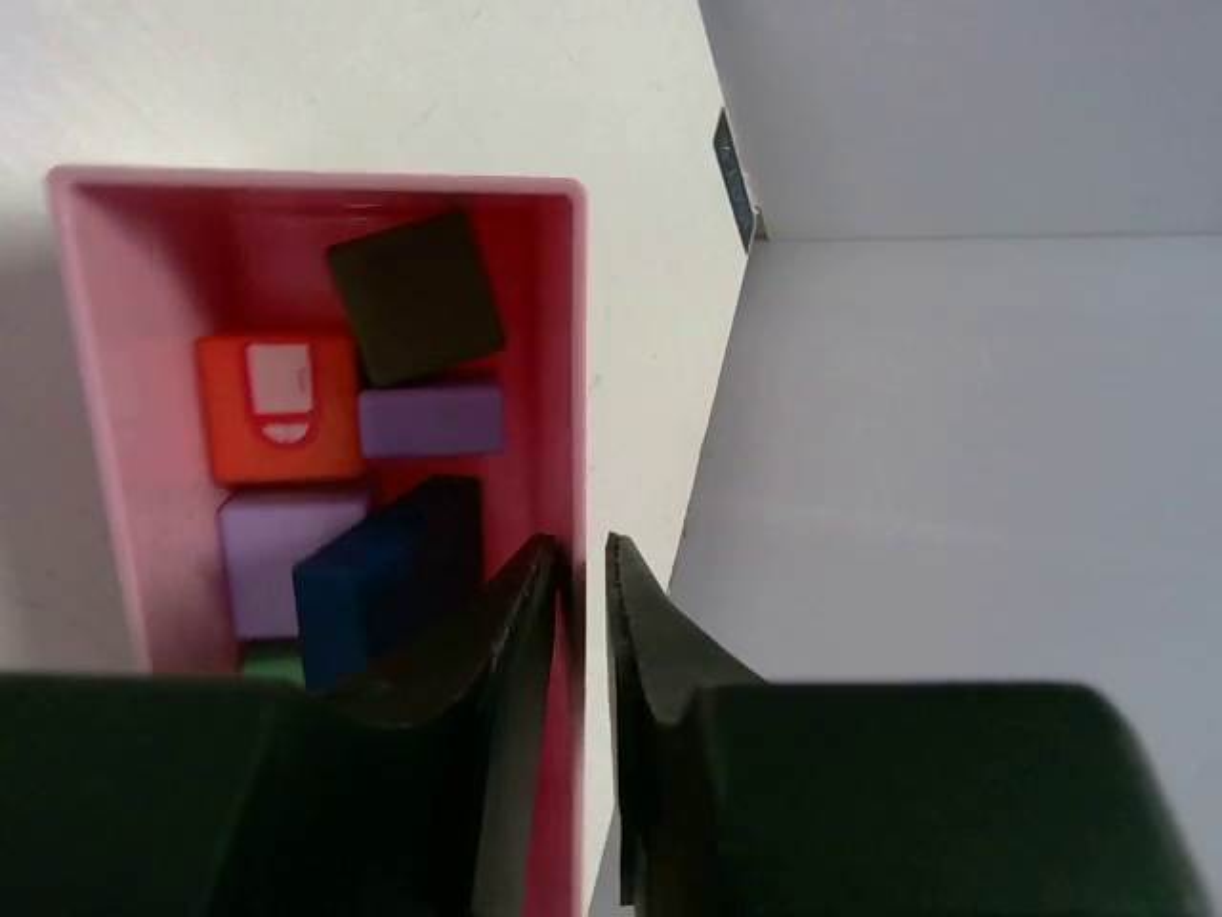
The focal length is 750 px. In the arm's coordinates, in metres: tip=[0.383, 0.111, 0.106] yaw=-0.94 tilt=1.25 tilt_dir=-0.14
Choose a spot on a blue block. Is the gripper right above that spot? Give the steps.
Blue block: at (405, 564)
Where the gripper would land: (451, 536)
Offset right in the image ~ -0.021 m
Offset up in the image ~ -0.001 m
Image right, in the arm's axes = (cos(yaw), sin(yaw)) = (cos(-0.94), sin(-0.94)) = (0.590, -0.808)
Image up, in the arm's axes = (-sin(yaw), cos(yaw)) = (0.808, 0.590)
Move = offset right * image right + offset up * image up = -0.021 * (0.590, -0.808) + (-0.001) * (0.808, 0.590) = (-0.013, 0.016) m
Target = tip + move = (0.383, 0.111) + (-0.013, 0.016) = (0.370, 0.127) m
Length of the move = sqrt((-0.013)**2 + 0.016**2) = 0.021 m
Lined up (within 0.02 m)? 0.021 >= 0.02, so no
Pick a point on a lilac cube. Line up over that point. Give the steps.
Lilac cube: at (455, 419)
Where the gripper would land: (451, 536)
Offset right in the image ~ -0.003 m
Offset up in the image ~ 0.026 m
Image right, in the arm's axes = (cos(yaw), sin(yaw)) = (cos(-0.94), sin(-0.94)) = (0.590, -0.808)
Image up, in the arm's axes = (-sin(yaw), cos(yaw)) = (0.808, 0.590)
Move = offset right * image right + offset up * image up = -0.003 * (0.590, -0.808) + 0.026 * (0.808, 0.590) = (0.019, 0.018) m
Target = tip + move = (0.383, 0.111) + (0.019, 0.018) = (0.402, 0.129) m
Length of the move = sqrt(0.019**2 + 0.018**2) = 0.026 m
Already lined up (within 0.02 m)? 0.026 >= 0.02, so no
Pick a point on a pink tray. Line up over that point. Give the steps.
Pink tray: at (180, 256)
Where the gripper would land: (451, 536)
Offset right in the image ~ -0.037 m
Offset up in the image ~ 0.056 m
Image right, in the arm's axes = (cos(yaw), sin(yaw)) = (cos(-0.94), sin(-0.94)) = (0.590, -0.808)
Image up, in the arm's axes = (-sin(yaw), cos(yaw)) = (0.808, 0.590)
Move = offset right * image right + offset up * image up = -0.037 * (0.590, -0.808) + 0.056 * (0.808, 0.590) = (0.023, 0.063) m
Target = tip + move = (0.383, 0.111) + (0.023, 0.063) = (0.406, 0.174) m
Length of the move = sqrt(0.023**2 + 0.063**2) = 0.067 m
Already lined up (within 0.02 m)? 0.067 >= 0.02, so no
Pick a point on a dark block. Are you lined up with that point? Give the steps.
Dark block: at (413, 285)
Where the gripper would land: (451, 536)
Offset right in the image ~ -0.012 m
Offset up in the image ~ 0.052 m
Image right, in the arm's axes = (cos(yaw), sin(yaw)) = (cos(-0.94), sin(-0.94)) = (0.590, -0.808)
Image up, in the arm's axes = (-sin(yaw), cos(yaw)) = (0.808, 0.590)
Move = offset right * image right + offset up * image up = -0.012 * (0.590, -0.808) + 0.052 * (0.808, 0.590) = (0.035, 0.040) m
Target = tip + move = (0.383, 0.111) + (0.035, 0.040) = (0.418, 0.151) m
Length of the move = sqrt(0.035**2 + 0.040**2) = 0.053 m
Lined up (within 0.02 m)? 0.053 >= 0.02, so no
